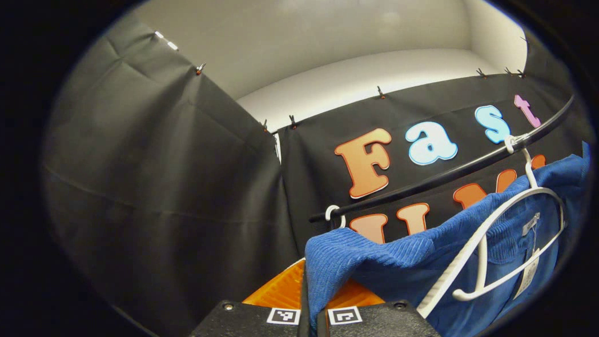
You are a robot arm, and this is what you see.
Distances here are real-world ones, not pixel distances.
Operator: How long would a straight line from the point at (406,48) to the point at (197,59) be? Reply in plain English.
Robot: Somewhere around 85.3 inches.
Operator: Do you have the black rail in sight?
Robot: Yes
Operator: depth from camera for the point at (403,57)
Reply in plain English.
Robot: I'd estimate 50.7 inches.
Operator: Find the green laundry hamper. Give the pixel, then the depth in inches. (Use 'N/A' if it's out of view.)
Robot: N/A
